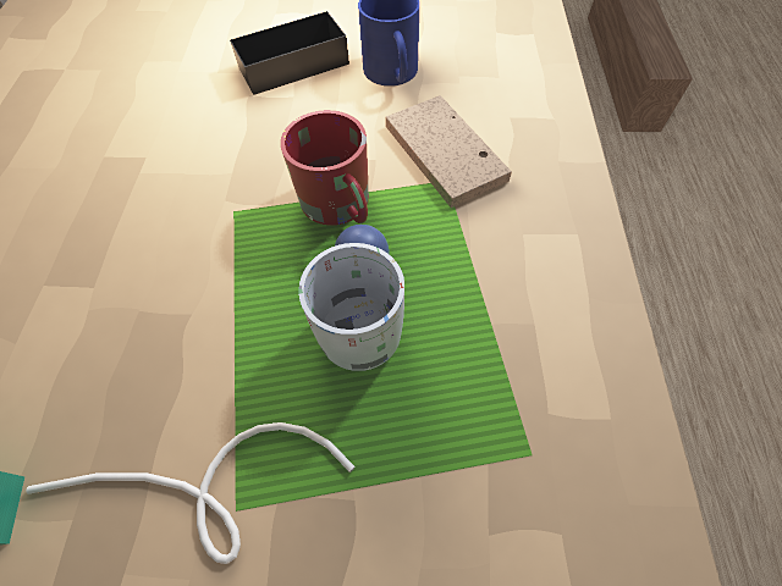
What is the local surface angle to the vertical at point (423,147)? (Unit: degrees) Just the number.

90

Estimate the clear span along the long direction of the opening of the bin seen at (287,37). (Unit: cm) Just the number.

14

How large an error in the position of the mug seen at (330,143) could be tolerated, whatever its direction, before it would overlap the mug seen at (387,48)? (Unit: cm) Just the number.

15

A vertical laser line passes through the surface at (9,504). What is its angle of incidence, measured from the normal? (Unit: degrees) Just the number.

90

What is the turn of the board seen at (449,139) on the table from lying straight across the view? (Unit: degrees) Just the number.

61

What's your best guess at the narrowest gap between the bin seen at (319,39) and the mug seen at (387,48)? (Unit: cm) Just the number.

2

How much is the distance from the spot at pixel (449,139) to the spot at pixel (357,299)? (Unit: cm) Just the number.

24

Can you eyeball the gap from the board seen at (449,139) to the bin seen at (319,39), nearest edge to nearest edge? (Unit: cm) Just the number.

14

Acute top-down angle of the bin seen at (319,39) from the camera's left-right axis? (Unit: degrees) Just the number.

27

